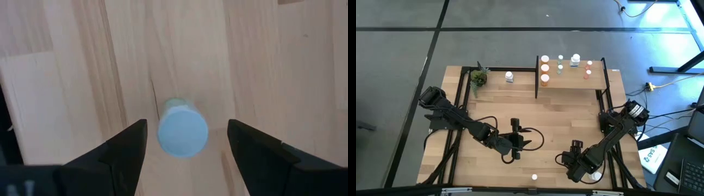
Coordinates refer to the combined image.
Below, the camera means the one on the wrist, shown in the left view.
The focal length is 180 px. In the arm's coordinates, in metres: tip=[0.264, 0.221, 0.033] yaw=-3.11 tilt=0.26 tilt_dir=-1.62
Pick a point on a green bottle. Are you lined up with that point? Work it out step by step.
Green bottle: pixel (182, 128)
Going straight down, the gripper lands at: (191, 127)
Gap right in the image ≈ -0.007 m
Gap up in the image ≈ 0.004 m
Image right, in the arm's axes = (cos(yaw), sin(yaw)) = (cos(-3.11), sin(-3.11)) = (-1.000, -0.032)
Image up, in the arm's axes = (-sin(yaw), cos(yaw)) = (0.032, -1.000)
Move = gap right × image right + gap up × image up = -0.007 × (-1.000, -0.032) + 0.004 × (0.032, -1.000) = (0.007, -0.004) m
Target = tip + move = (0.264, 0.221) + (0.007, -0.004) = (0.271, 0.217) m
Length of the move = √(0.007² + (-0.004)²) = 0.008 m
Lined up (within 0.02 m)? 0.008 < 0.02, so yes
